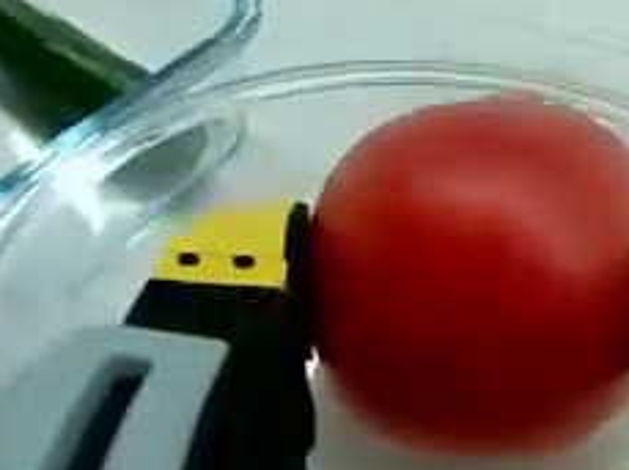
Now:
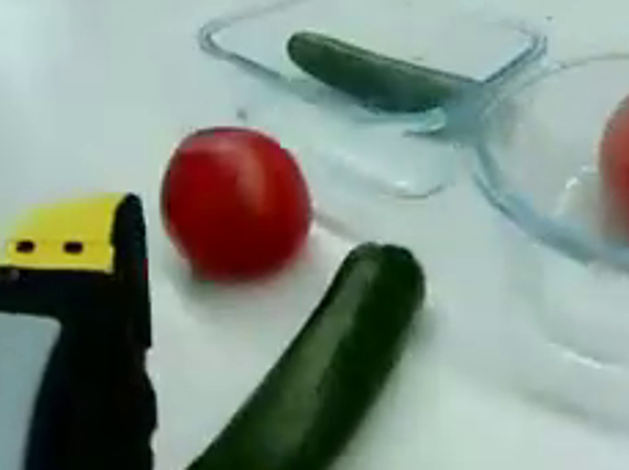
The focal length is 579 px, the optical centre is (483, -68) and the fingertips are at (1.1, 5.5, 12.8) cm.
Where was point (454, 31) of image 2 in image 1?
out of view
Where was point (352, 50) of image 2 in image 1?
[15, 9]
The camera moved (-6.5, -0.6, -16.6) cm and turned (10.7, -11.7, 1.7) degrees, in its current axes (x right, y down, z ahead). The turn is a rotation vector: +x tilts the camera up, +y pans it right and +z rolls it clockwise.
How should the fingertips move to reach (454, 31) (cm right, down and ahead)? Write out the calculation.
Match in image 1: out of view, so can't triangulate
Depth by eye ≈ 38.3 cm
Right of the camera = (x - centre x) · depth / focal length = (454 - 483) · 38.3 / 579 = -1.9 cm
Down from the camera = (y - centre y) · depth / focal length = (31 - (-68)) · 38.3 / 579 = 6.5 cm
Offset = (right, down, depth) - fingertips = (-1.9, 6.5, 38.3) - (1.1, 5.5, 12.8) = (-3.0, 1.0, 25.5) cm
Between the fingers? no
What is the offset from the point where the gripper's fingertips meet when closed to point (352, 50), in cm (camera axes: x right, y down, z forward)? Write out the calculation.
Match in image 1: (15, 9)
Lens distortion: too large to triangulate
Depth by eye ≈ 37.1 cm
Right of the camera ≈ -8.7 cm
Down from the camera ≈ 7.9 cm
Offset = (right, down, depth) - fingertips = (-8.7, 7.9, 37.1) - (1.1, 5.5, 12.8) = (-9.8, 2.4, 24.3) cm
Between the fingers? no
